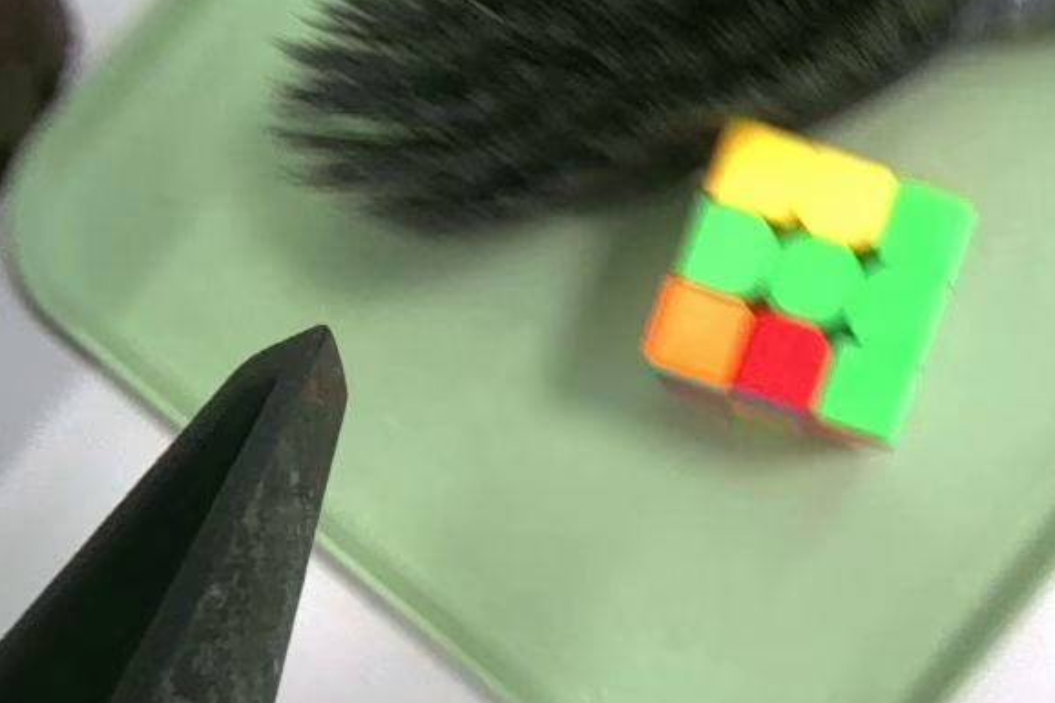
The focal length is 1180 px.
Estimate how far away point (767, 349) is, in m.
0.247
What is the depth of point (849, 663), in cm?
29.8
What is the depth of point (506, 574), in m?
0.300
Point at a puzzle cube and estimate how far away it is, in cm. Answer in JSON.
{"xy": [820, 249], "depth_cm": 24.8}
